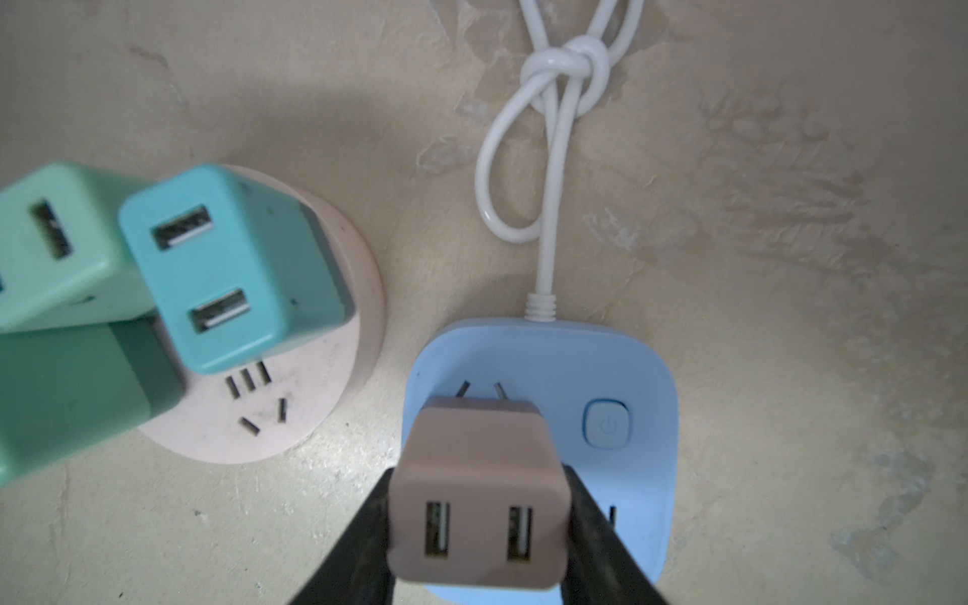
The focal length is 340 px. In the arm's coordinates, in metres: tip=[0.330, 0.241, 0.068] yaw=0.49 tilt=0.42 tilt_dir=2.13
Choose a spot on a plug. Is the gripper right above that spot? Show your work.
Plug: pixel (479, 500)
Going straight down, the gripper lands at: (474, 493)
Error right in the image ≈ 0.002 m
Error up in the image ≈ 0.010 m (as if seen from straight overhead; perspective puts the point's pixel below the landing spot)
Image right, in the arm's axes = (cos(yaw), sin(yaw)) = (cos(0.49), sin(0.49)) = (0.882, 0.471)
Image up, in the arm's axes = (-sin(yaw), cos(yaw)) = (-0.471, 0.882)
Move = error right · image right + error up · image up = 0.002 · (0.882, 0.471) + 0.010 · (-0.471, 0.882) = (-0.003, 0.010) m
New position = tip + move = (0.330, 0.241) + (-0.003, 0.010) = (0.327, 0.251) m
Distance to move = √((-0.003)² + 0.010²) = 0.010 m
Lined up (within 0.02 m)? 0.010 < 0.02, so yes
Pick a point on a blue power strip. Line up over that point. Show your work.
Blue power strip: pixel (596, 381)
Going straight down, the gripper lands at: (474, 493)
Error right in the image ≈ 0.041 m
Error up in the image ≈ 0.022 m
Image right, in the arm's axes = (cos(yaw), sin(yaw)) = (cos(0.49), sin(0.49)) = (0.882, 0.471)
Image up, in the arm's axes = (-sin(yaw), cos(yaw)) = (-0.471, 0.882)
Move = error right · image right + error up · image up = 0.041 · (0.882, 0.471) + 0.022 · (-0.471, 0.882) = (0.026, 0.039) m
New position = tip + move = (0.330, 0.241) + (0.026, 0.039) = (0.356, 0.280) m
Distance to move = √(0.026² + 0.039²) = 0.047 m
Lined up before the move (within 0.02 m)? 0.047 ≥ 0.02, so no
